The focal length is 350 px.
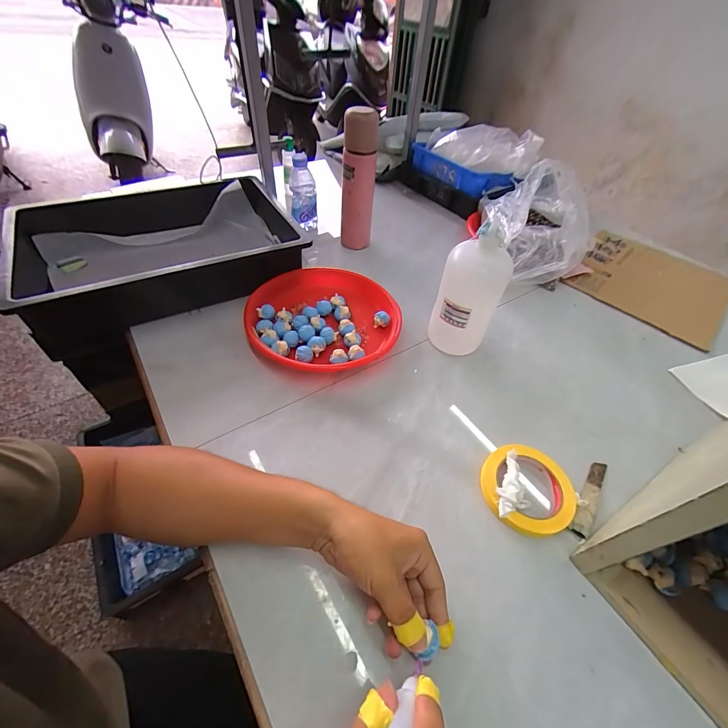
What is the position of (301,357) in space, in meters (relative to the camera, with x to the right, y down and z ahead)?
(-0.095, -0.010, 0.529)

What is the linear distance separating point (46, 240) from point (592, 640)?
0.962m

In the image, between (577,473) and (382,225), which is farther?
(382,225)

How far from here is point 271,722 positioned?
29.1cm

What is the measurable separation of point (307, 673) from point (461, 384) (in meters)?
0.394

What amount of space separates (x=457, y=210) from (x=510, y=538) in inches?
32.56

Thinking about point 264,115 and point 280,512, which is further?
point 264,115

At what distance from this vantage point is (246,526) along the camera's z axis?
34.2 cm

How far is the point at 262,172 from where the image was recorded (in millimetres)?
840

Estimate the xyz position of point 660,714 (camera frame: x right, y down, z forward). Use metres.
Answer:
(0.261, 0.308, 0.305)

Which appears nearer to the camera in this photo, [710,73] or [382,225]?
[382,225]

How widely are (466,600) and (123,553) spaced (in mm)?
1002

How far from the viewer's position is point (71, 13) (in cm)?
162.1

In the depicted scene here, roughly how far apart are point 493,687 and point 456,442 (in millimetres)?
244

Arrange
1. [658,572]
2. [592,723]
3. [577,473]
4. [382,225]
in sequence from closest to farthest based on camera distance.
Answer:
[592,723]
[658,572]
[577,473]
[382,225]

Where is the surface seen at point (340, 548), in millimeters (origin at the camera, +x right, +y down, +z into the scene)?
(-21, 164, 308)

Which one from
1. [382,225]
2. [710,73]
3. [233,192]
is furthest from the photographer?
[710,73]

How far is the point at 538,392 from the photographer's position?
0.549 meters

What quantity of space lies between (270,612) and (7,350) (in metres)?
1.715

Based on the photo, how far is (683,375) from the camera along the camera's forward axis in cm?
58.4

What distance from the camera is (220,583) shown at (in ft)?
1.162

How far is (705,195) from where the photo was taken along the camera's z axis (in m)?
1.476

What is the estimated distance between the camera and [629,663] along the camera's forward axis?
32.8cm
